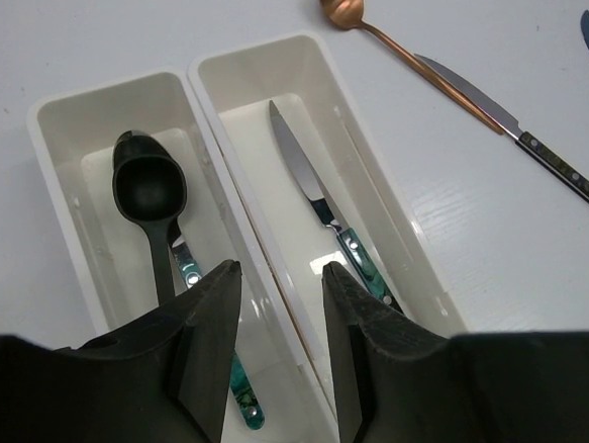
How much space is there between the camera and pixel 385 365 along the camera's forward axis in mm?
52

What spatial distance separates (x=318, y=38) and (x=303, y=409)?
251 millimetres

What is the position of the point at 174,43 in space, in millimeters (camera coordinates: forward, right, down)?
(326, -99, -146)

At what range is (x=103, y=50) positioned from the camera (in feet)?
1.033

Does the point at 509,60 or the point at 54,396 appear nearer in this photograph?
the point at 54,396

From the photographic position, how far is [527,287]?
0.312 metres

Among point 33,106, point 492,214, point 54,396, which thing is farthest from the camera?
point 492,214

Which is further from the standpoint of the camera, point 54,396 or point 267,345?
point 267,345

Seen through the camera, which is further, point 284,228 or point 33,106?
point 284,228

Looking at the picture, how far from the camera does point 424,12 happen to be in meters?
0.377

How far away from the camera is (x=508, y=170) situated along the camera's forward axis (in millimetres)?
340

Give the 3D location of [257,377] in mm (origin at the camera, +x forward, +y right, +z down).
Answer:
(261, -25, 104)

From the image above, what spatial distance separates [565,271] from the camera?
12.63 inches

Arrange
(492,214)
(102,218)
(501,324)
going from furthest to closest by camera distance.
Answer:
(492,214)
(501,324)
(102,218)

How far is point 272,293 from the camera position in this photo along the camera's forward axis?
220 mm

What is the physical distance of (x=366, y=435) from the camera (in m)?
0.069

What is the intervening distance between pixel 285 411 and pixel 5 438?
24.5 centimetres

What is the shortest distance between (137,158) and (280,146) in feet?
0.343

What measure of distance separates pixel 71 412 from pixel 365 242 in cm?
26.3

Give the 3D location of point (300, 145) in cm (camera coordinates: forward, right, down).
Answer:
(31.3, 0.5, -6.0)

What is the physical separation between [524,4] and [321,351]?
41.1 cm

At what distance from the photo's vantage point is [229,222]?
26.6cm

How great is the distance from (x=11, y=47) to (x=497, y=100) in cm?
40.9
